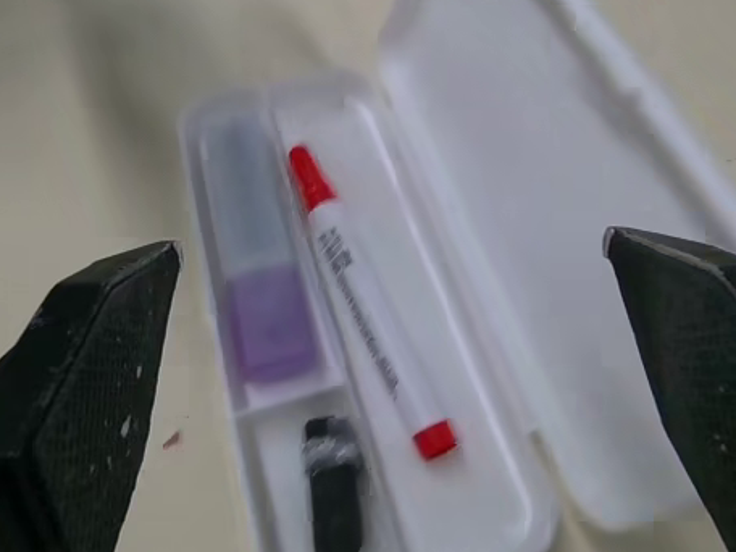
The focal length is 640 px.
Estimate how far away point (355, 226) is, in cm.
25.0
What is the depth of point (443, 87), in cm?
24.9
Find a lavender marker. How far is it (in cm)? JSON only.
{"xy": [255, 268], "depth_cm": 22.5}
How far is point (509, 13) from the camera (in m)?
0.216
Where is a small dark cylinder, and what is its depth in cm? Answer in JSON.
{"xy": [333, 510], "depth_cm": 18.5}
